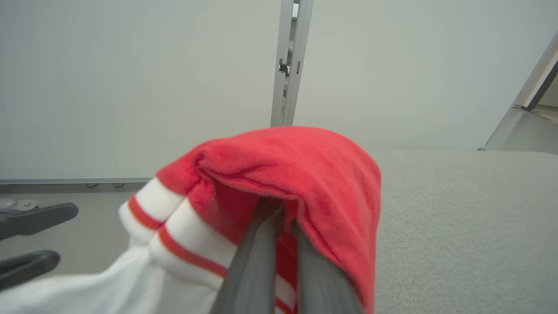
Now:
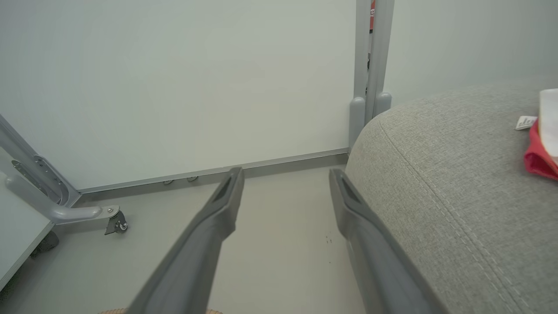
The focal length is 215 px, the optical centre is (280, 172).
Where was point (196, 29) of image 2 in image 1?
[152, 71]
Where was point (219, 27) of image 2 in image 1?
[171, 74]
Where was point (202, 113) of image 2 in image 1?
[143, 132]
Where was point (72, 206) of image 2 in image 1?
out of view
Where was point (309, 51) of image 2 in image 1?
[238, 107]
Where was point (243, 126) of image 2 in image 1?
[177, 149]
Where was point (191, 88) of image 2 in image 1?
[137, 111]
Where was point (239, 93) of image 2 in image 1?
[179, 124]
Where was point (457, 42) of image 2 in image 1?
[338, 123]
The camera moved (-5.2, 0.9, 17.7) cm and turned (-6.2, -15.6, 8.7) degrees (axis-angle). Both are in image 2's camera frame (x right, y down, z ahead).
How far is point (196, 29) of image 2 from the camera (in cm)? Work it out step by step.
Same point in image 1: (152, 71)
Lens distortion: small
With the camera's turn undone = (152, 71) rotated by (6.2, 15.6, -8.7) degrees = (204, 71)
Parallax in y = 71 - 29 = 42 px
Pixels from centre = 71 - 172 = -101 px
Depth = (focal length * move down - pixels from centre * move ahead) / parallax = (215 * 0.9 - (-101) * 17.7) / 42 = (193.5 - (-1787.7)) / 42 = 1981.2 / 42 = 47.2 cm
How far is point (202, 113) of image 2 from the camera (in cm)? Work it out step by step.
Same point in image 1: (143, 132)
Lens distortion: small
With the camera's turn undone = (143, 132) rotated by (6.2, 15.6, -8.7) degrees = (207, 129)
Parallax in y = 129 - 113 = 16 px
Pixels from centre = 129 - 172 = -43 px
Depth = (focal length * move down - pixels from centre * move ahead) / parallax = (215 * 0.9 - (-43) * 17.7) / 16 = (193.5 - (-761.1)) / 16 = 954.6 / 16 = 59.7 cm
